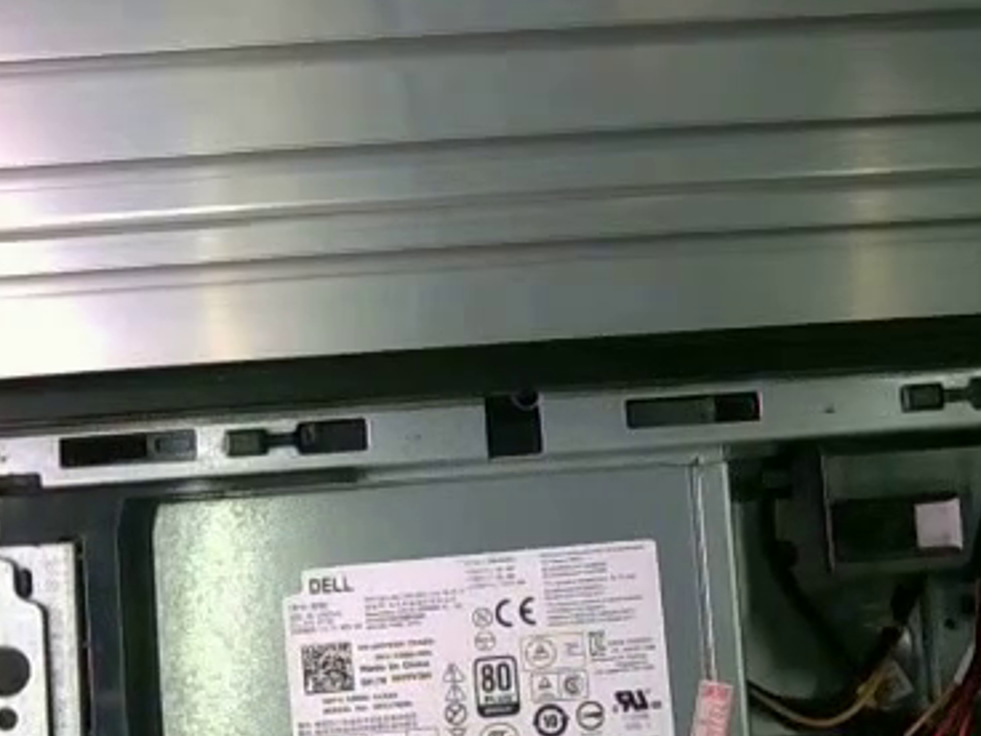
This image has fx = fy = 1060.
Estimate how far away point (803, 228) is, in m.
0.39
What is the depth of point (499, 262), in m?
0.38
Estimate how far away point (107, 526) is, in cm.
20.6
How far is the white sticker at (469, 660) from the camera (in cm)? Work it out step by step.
Real size: about 7.7 cm
Edges: (289, 677), (666, 642)
Apparent size = sqrt((666 - 289)^2 + (677 - 642)^2) = 379 px
Distance from the camera = focal length * real size / apparent size = 1060 * 7.7 / 379 = 21.5 cm
